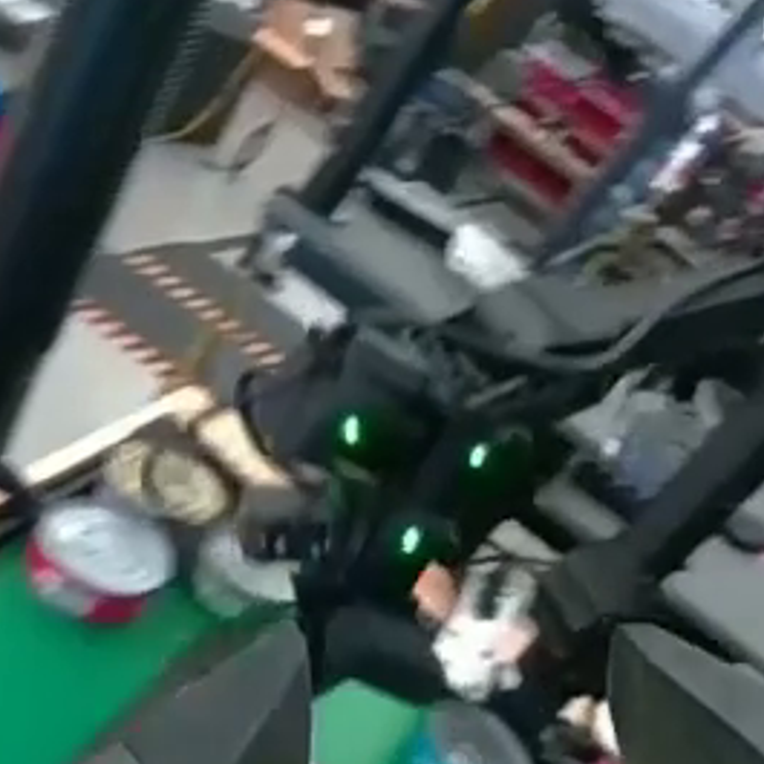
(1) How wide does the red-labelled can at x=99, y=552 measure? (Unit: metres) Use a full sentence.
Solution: Width-wise, the red-labelled can at x=99, y=552 comes in at 0.087 metres.
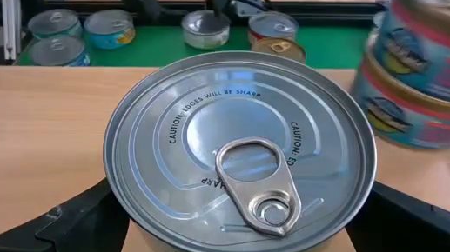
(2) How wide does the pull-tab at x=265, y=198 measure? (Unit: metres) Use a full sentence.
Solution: Width-wise, the pull-tab at x=265, y=198 comes in at 0.018 metres.
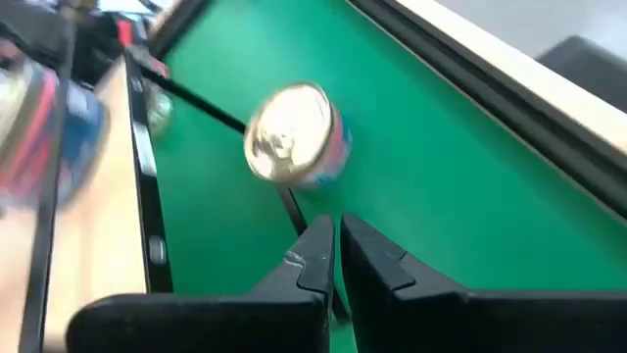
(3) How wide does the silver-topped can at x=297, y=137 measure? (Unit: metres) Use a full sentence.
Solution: Width-wise, the silver-topped can at x=297, y=137 comes in at 0.087 metres.
